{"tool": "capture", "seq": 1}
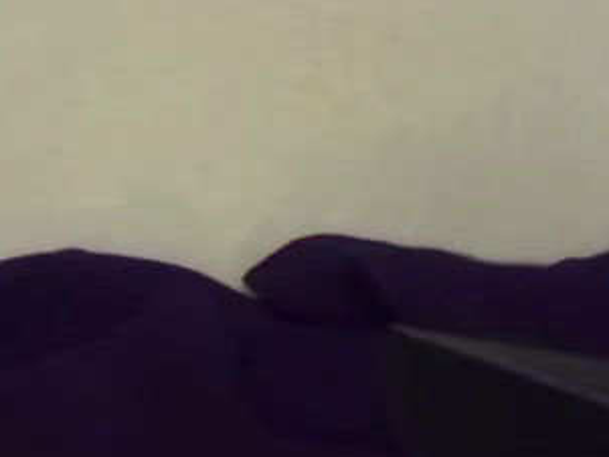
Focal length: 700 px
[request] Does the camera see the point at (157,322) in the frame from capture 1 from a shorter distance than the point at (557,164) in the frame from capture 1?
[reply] Yes
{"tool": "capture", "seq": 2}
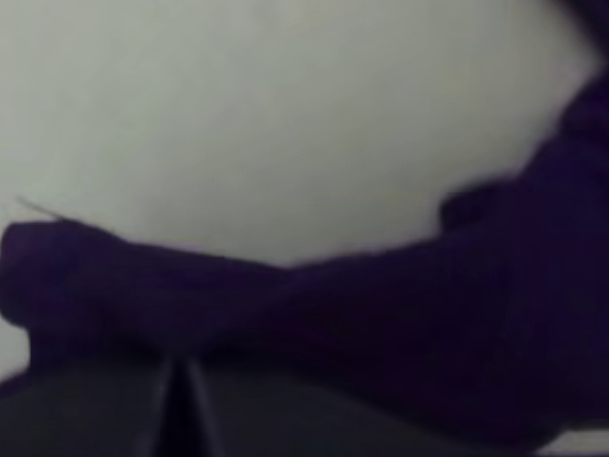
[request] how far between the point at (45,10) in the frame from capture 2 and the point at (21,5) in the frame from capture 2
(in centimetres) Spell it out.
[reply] One centimetre
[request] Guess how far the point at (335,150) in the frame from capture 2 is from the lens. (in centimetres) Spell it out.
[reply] Twenty-five centimetres
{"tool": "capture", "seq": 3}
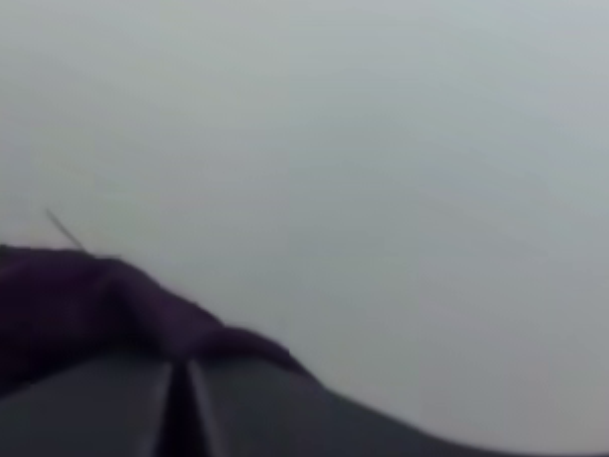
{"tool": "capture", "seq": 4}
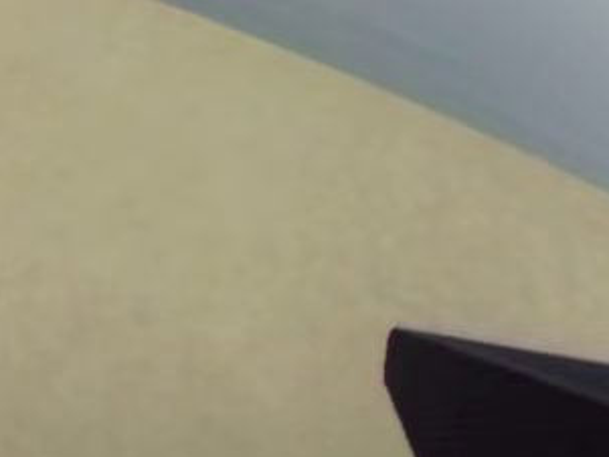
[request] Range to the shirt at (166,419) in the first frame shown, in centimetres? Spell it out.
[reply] Twenty-six centimetres
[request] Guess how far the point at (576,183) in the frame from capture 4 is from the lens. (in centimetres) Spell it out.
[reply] Forty-two centimetres
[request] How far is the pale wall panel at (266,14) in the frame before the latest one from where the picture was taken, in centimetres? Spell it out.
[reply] Sixty-five centimetres
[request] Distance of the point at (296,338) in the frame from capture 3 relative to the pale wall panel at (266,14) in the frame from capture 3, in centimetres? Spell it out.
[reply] Thirty-five centimetres
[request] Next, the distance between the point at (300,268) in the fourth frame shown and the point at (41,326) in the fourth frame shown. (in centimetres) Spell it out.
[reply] Twelve centimetres
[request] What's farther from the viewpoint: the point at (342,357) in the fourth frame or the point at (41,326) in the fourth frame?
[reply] The point at (342,357) in the fourth frame
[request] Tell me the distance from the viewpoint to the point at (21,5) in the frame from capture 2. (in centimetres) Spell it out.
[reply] Twenty-three centimetres
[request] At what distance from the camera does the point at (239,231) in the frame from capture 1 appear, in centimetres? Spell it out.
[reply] Thirty centimetres
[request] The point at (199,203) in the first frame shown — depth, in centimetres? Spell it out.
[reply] Thirty centimetres
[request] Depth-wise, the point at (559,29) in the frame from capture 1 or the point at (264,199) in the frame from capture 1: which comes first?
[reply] The point at (264,199) in the frame from capture 1
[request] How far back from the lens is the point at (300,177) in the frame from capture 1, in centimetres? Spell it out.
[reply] Thirty-two centimetres
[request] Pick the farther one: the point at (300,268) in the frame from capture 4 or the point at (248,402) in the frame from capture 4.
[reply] The point at (300,268) in the frame from capture 4
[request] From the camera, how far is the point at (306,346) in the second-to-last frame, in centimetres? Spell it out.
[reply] Seventy-eight centimetres
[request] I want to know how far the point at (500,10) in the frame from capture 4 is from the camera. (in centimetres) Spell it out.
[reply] Forty-eight centimetres
